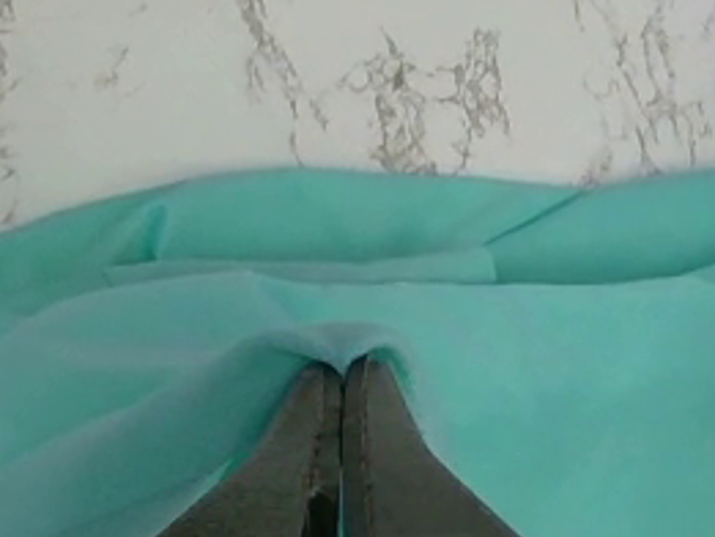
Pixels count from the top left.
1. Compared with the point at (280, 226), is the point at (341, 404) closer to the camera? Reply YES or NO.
YES
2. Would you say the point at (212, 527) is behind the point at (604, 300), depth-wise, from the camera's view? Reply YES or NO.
NO
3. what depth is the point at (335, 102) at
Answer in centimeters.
approx. 41.9 cm
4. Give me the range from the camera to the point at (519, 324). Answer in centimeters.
approx. 40.3 cm
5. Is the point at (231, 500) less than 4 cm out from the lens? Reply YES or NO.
NO
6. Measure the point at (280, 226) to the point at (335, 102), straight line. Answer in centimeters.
approx. 6.3 cm
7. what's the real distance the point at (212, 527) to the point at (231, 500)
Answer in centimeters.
approx. 0.7 cm
